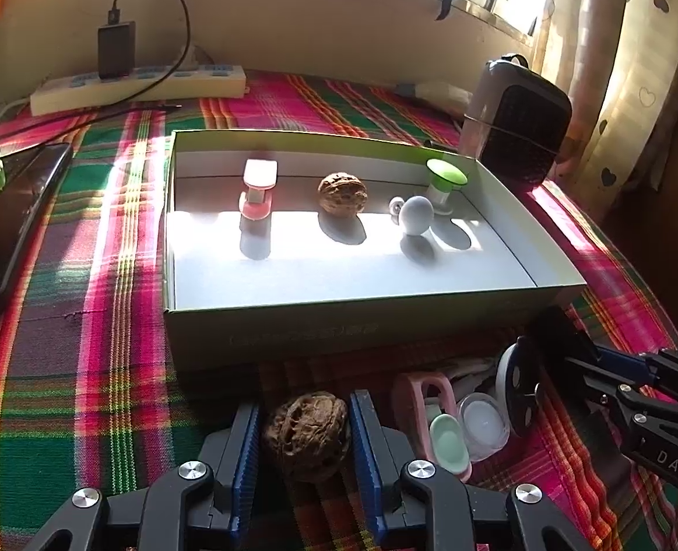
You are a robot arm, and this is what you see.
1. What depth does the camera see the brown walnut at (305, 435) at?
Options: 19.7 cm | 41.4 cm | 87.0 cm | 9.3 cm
9.3 cm
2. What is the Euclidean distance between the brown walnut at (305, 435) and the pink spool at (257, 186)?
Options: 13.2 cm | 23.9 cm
13.2 cm
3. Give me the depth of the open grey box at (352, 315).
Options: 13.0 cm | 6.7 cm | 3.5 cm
13.0 cm
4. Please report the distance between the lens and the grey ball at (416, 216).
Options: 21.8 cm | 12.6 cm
21.8 cm
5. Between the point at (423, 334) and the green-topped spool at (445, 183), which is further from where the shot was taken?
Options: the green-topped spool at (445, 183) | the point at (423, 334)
the green-topped spool at (445, 183)
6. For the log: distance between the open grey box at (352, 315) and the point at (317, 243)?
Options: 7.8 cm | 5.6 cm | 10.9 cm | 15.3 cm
7.8 cm
